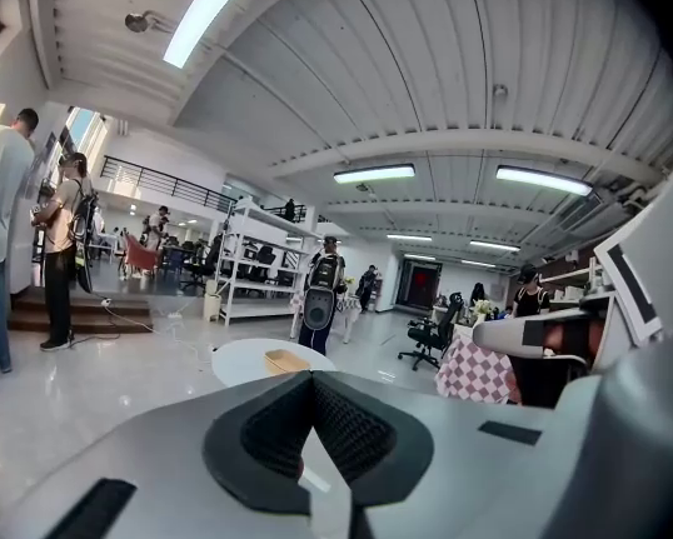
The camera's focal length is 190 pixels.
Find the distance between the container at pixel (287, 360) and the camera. Its depth is about 0.7 m.
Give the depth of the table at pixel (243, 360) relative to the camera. Depth: 0.6 m.
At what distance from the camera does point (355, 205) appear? Looks like 4.4 m.
